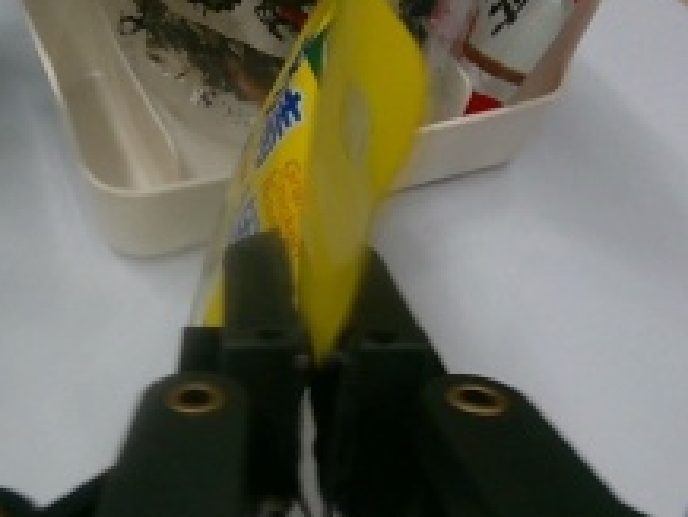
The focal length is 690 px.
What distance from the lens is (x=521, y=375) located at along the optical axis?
0.288 m

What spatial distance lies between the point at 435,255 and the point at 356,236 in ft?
0.773

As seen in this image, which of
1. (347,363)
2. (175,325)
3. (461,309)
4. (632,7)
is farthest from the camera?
(632,7)

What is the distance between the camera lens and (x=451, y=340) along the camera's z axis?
0.960 ft

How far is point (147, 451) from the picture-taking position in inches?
2.43

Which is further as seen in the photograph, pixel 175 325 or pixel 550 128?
pixel 550 128

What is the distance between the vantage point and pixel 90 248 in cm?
28.7

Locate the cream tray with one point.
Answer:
(103, 150)

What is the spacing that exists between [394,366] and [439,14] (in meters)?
0.219

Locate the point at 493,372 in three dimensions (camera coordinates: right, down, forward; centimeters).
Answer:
(5.7, 4.5, 28.6)

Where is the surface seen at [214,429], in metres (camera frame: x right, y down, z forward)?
(-0.013, 0.017, 0.066)

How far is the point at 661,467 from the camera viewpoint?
0.274 m

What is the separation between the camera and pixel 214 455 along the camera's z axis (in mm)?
62

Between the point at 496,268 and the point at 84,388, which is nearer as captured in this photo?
the point at 84,388

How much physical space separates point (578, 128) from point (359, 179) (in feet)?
1.101

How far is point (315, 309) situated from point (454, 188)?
27.1 centimetres

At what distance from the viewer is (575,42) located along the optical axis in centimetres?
32.1

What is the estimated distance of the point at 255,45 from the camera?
29.1 centimetres
